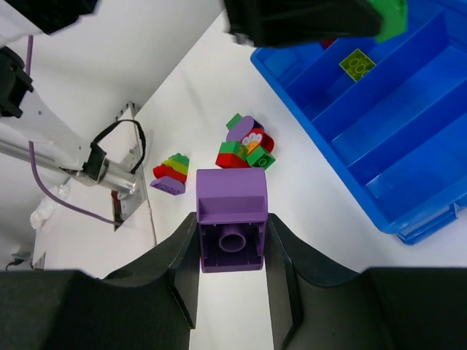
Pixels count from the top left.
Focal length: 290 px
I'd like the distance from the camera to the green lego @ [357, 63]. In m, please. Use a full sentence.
The green lego @ [357, 63] sits 0.388 m from the camera.
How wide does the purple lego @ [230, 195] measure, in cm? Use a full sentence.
The true width of the purple lego @ [230, 195] is 3.0 cm.
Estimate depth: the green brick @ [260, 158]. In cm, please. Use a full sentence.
The green brick @ [260, 158] lies at roughly 44.9 cm from the camera.
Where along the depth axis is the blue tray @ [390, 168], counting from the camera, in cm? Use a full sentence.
Along the camera's viewing axis, the blue tray @ [390, 168] is 33.4 cm out.
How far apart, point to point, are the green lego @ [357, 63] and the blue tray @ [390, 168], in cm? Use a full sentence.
The blue tray @ [390, 168] lies at a distance from the green lego @ [357, 63] of about 15.5 cm.
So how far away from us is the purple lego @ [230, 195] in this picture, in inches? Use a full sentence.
The camera is separated from the purple lego @ [230, 195] by 4.9 in.
